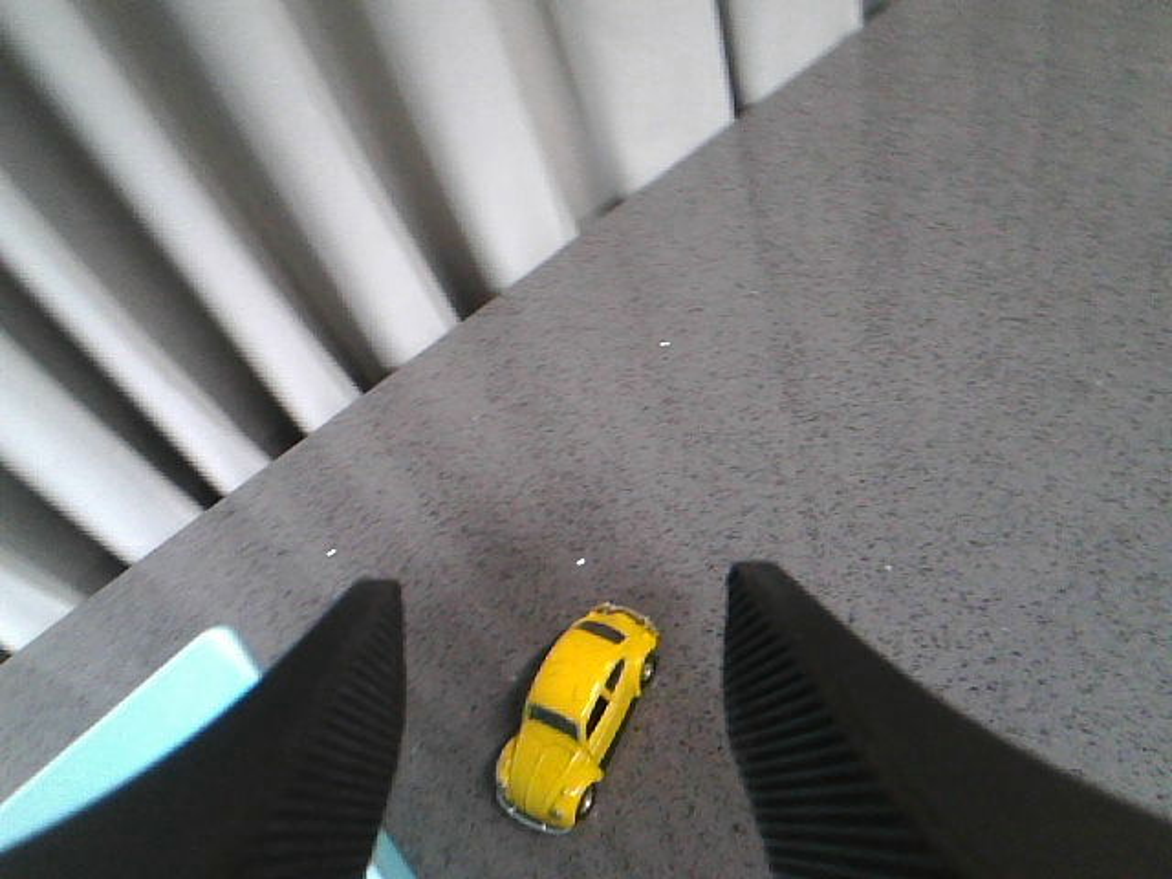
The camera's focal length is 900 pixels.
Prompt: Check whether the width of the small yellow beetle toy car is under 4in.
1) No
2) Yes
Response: 2

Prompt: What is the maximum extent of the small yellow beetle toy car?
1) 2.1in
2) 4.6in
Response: 2

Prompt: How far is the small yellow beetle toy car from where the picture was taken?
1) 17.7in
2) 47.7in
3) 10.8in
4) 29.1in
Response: 1

